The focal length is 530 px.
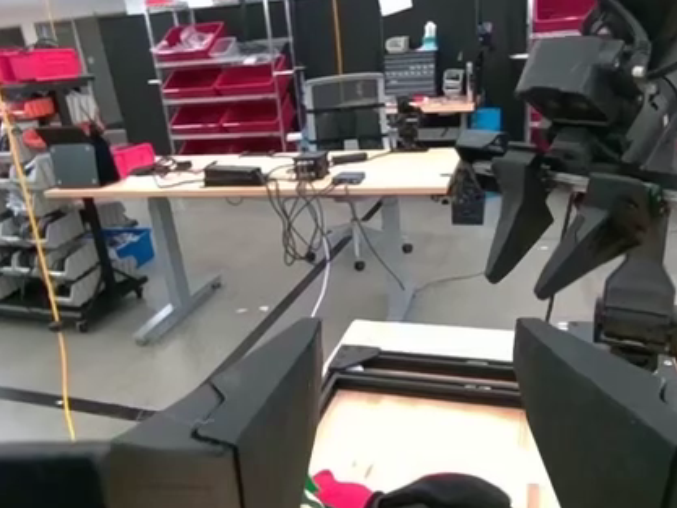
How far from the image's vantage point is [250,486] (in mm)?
66

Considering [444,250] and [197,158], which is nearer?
[197,158]

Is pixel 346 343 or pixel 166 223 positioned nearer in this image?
pixel 346 343

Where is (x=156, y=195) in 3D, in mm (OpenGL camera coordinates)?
(-755, 245, -2257)

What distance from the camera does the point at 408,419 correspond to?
0.638 metres

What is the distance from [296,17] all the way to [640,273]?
16.494 ft

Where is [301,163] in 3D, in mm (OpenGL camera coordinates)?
(-148, 375, -2186)

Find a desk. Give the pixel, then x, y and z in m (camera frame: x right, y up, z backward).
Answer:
(275, 177), at (-0.251, 0.309, -2.157)

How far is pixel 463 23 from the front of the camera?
446.7cm

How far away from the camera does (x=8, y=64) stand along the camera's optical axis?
2.407m

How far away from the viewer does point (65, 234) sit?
271.3cm

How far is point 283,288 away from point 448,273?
0.982 meters

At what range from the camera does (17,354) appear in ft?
8.740

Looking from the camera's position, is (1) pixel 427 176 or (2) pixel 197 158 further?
(2) pixel 197 158

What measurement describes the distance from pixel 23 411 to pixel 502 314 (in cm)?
217.3

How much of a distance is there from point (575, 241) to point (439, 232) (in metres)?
3.479

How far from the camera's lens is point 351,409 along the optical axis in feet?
2.191

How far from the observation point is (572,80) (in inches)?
10.72
